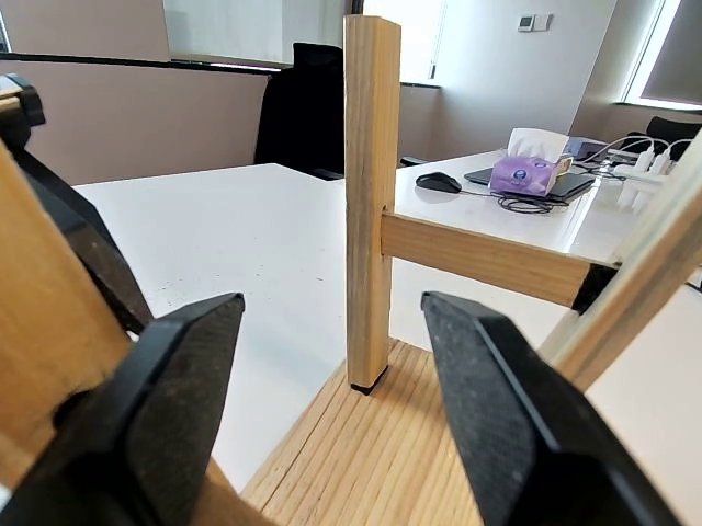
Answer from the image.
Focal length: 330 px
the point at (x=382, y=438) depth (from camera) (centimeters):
18.4
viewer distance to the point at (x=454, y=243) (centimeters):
15.7
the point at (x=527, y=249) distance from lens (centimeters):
14.2
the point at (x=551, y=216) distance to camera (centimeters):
56.9
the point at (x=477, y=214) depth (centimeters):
56.0
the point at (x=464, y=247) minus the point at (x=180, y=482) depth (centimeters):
8.9
